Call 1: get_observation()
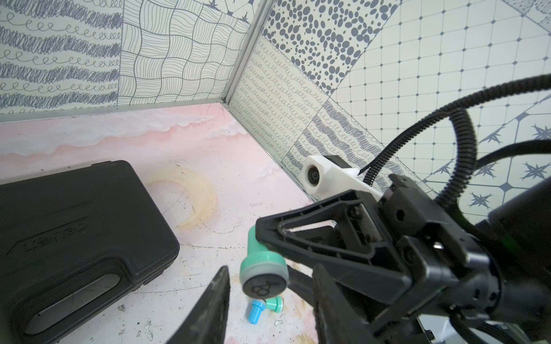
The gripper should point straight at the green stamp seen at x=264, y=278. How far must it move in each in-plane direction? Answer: Left by 4 millimeters / down by 5 millimeters
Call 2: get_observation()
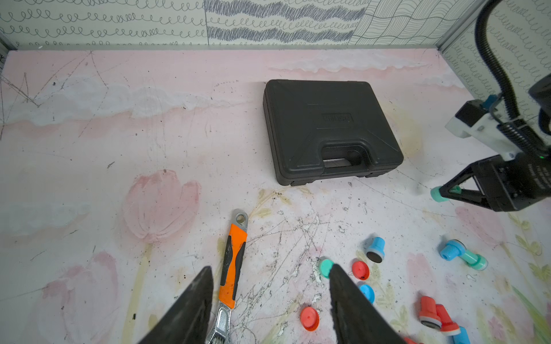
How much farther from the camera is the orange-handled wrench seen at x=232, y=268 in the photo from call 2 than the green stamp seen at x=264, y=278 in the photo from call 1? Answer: 173 millimeters
